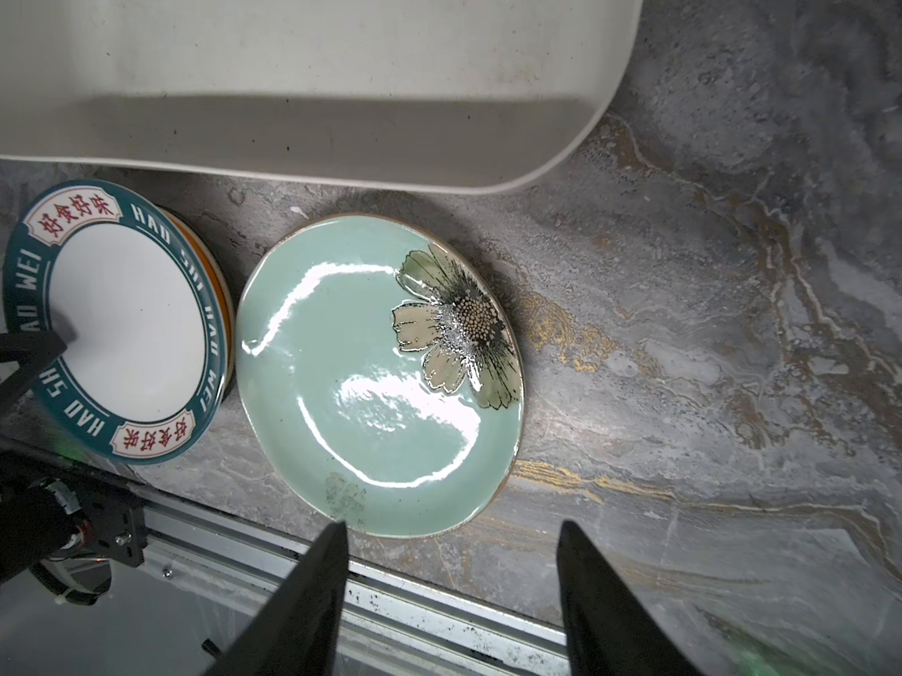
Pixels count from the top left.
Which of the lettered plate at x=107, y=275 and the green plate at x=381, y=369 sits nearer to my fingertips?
the green plate
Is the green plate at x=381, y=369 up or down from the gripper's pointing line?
down
